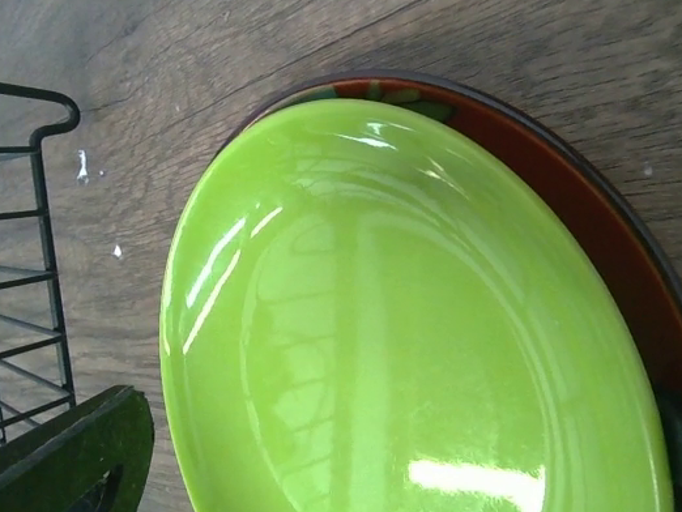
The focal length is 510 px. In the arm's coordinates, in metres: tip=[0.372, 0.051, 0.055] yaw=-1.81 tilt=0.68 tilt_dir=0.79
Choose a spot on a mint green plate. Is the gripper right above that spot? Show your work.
Mint green plate: pixel (401, 365)
Where the gripper would land: (463, 365)
Offset right in the picture ≈ -0.019 m
Offset up in the picture ≈ -0.004 m
Picture right, in the arm's axes = (cos(yaw), sin(yaw)) = (cos(-1.81), sin(-1.81)) = (-0.237, -0.972)
Picture up, in the arm's axes = (-sin(yaw), cos(yaw)) = (0.972, -0.237)
Move = offset right × picture right + offset up × picture up = -0.019 × (-0.237, -0.972) + (-0.004) × (0.972, -0.237) = (0.001, 0.019) m
New position = tip + move = (0.372, 0.051) + (0.001, 0.019) = (0.373, 0.070) m
Length of the move = √(0.001² + 0.019²) = 0.019 m
Lined up (within 0.02 m)? 0.019 < 0.02, so yes
